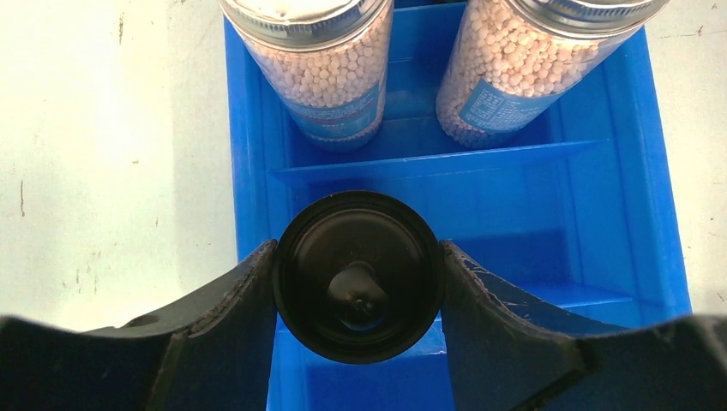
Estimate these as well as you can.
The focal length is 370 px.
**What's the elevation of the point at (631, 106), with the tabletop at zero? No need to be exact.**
8 centimeters.

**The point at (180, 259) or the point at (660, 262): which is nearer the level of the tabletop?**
The point at (180, 259).

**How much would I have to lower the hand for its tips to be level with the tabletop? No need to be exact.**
10 centimeters.

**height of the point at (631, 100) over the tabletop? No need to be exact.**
8 centimeters.

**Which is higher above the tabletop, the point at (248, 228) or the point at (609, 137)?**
The point at (248, 228).

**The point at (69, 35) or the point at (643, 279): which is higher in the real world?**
The point at (643, 279).

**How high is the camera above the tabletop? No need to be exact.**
25 centimeters.

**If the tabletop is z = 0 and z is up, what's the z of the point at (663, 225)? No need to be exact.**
9 centimeters.

